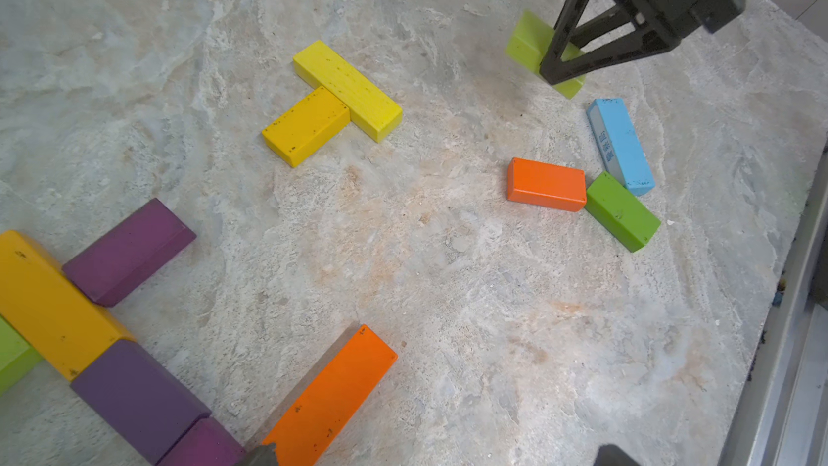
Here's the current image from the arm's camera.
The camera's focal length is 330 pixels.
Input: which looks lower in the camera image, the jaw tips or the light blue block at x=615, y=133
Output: the jaw tips
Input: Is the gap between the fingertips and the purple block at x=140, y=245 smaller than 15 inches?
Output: yes
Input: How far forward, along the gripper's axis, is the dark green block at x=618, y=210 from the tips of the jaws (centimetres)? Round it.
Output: around 19 centimetres
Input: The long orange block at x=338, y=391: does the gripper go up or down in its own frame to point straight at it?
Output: down
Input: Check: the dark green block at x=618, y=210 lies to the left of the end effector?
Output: no
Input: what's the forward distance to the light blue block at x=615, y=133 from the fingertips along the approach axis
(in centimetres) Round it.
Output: around 24 centimetres
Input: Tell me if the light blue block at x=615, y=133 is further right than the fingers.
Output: yes
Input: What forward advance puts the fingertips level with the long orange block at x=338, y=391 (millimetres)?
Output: around 72 millimetres
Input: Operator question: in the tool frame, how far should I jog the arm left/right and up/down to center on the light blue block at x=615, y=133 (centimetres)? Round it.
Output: right: 15 centimetres, then up: 6 centimetres
